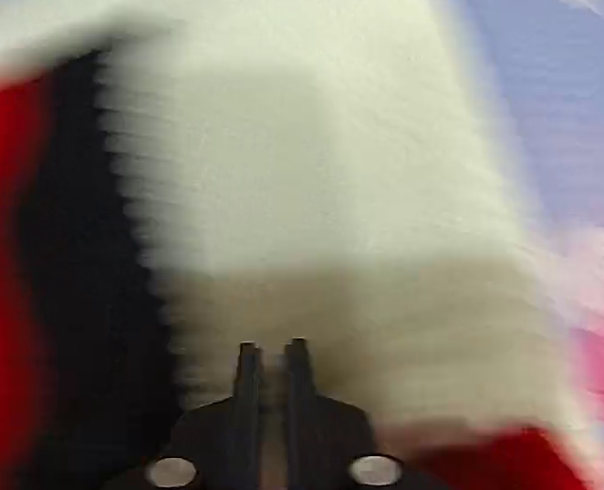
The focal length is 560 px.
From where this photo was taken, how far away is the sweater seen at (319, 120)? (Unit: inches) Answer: 6.1 inches
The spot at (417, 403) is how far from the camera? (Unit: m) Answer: 0.124 meters
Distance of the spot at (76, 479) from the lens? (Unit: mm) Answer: 124 millimeters
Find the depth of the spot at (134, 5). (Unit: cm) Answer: 18.2 centimeters
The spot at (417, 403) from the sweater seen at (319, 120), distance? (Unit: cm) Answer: 8.0 centimeters
